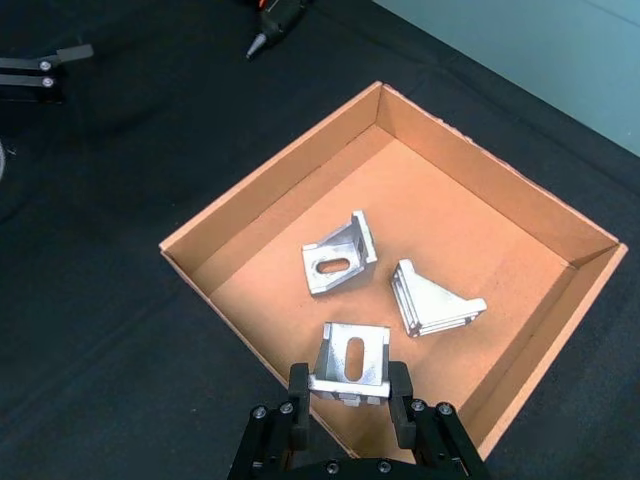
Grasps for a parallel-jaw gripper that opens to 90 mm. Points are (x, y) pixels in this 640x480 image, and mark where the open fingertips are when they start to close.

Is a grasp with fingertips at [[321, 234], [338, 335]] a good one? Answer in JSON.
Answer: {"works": false, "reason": "slips"}

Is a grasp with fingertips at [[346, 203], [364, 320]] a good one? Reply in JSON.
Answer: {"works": true}

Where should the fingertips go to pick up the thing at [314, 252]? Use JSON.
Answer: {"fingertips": [[335, 214], [353, 309]]}

